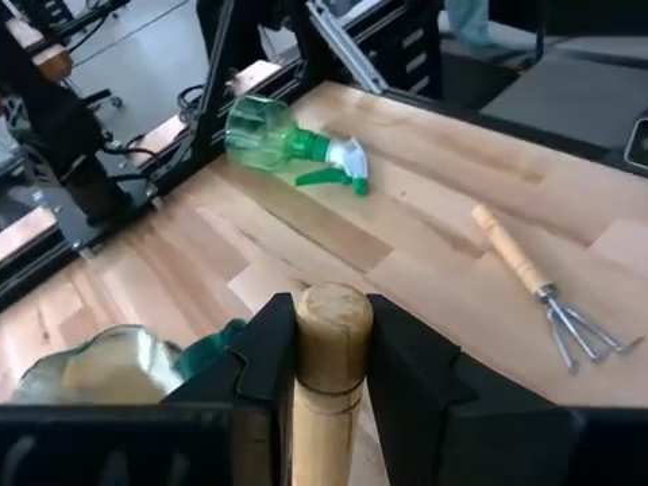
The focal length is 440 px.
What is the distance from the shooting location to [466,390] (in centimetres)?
6.3

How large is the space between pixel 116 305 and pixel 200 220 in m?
0.135

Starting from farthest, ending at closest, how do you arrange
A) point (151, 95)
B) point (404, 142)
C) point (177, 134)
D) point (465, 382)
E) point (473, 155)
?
point (151, 95) > point (177, 134) > point (404, 142) > point (473, 155) > point (465, 382)

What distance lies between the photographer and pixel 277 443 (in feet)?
0.219

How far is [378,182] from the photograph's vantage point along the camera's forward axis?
47.6cm

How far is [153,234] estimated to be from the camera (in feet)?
1.708

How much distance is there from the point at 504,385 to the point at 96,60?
461.3 centimetres

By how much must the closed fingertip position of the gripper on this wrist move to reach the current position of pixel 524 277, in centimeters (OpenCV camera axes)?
(15.0, 0.6, 23.4)

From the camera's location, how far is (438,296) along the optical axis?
36.5 centimetres

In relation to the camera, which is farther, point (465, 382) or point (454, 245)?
point (454, 245)

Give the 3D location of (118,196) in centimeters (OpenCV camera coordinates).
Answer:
(-26.0, -5.9, 53.2)

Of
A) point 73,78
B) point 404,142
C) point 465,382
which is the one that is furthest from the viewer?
point 73,78

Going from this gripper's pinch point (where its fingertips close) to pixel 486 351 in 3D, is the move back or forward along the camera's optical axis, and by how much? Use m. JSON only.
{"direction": "forward", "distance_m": 0.214}

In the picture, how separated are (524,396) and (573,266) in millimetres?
335

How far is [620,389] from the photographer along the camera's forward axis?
0.287 meters

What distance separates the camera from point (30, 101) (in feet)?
1.374

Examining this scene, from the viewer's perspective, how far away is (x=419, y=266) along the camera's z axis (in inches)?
15.35

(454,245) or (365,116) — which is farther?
(365,116)

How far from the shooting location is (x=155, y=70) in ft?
10.820

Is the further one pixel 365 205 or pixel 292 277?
pixel 365 205

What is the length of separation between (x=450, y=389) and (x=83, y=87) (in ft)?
13.760

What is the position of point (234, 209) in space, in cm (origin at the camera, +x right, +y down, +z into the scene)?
(-10.7, -3.9, 51.1)

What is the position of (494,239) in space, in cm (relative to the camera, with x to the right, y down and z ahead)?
(14.0, -0.3, 37.2)

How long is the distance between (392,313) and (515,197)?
36.3cm

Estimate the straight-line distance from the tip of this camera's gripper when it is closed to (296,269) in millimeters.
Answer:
316

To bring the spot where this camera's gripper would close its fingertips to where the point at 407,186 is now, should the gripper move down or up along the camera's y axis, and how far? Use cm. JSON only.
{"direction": "up", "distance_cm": 7.8}

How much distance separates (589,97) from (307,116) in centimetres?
168.7
